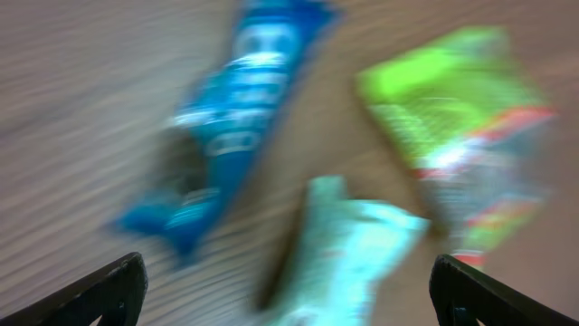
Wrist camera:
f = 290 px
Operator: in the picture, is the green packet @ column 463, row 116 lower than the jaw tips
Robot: No
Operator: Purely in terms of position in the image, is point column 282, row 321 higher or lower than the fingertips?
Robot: Lower
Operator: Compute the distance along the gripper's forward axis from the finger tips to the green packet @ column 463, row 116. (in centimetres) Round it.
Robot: Roughly 18 cm
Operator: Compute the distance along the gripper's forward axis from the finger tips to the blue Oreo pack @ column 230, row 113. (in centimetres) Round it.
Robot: Roughly 10 cm
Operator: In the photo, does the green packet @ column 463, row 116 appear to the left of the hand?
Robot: No
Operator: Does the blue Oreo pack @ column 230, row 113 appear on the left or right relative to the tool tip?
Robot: Left
